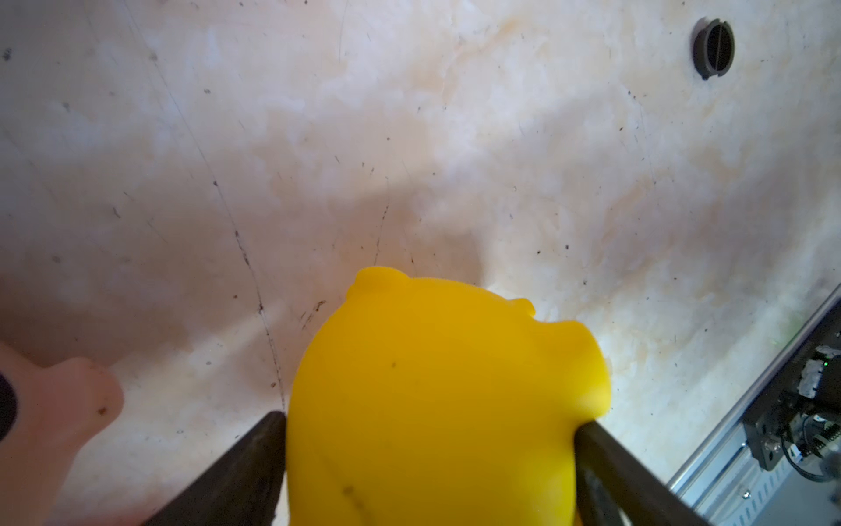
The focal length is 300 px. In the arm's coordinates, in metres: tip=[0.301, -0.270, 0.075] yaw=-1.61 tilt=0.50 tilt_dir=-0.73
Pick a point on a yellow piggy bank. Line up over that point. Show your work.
Yellow piggy bank: pixel (445, 393)
Going straight down, the gripper lands at: (425, 427)
Offset right in the picture ≈ -0.001 m
Offset up in the picture ≈ 0.019 m
Picture right, in the arm's axes = (cos(yaw), sin(yaw)) = (cos(-1.61), sin(-1.61)) = (-0.039, -0.999)
Picture up, in the arm's axes = (-sin(yaw), cos(yaw)) = (0.999, -0.039)
Move = offset right * picture right + offset up * picture up = -0.001 * (-0.039, -0.999) + 0.019 * (0.999, -0.039) = (0.019, 0.000) m
Goal = tip + move = (0.301, -0.270) + (0.019, 0.000) = (0.320, -0.270) m
Distance to move = sqrt(0.019^2 + 0.000^2) = 0.019 m
Lined up to begin with (within 0.02 m)? 0.019 < 0.02, so yes
